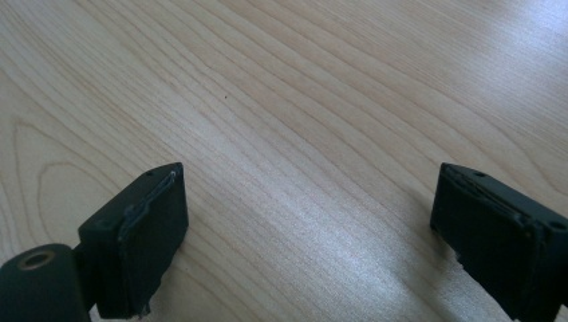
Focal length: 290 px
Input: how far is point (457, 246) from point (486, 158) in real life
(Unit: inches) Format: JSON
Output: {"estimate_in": 2.1}
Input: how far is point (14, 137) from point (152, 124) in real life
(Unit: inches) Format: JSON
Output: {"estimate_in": 2.2}
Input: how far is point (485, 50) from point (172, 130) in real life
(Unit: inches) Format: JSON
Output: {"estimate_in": 5.9}
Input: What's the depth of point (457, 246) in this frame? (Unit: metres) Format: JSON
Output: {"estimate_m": 0.078}
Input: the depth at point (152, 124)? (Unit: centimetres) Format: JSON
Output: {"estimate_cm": 12.0}
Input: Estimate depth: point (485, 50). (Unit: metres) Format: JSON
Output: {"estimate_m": 0.140}
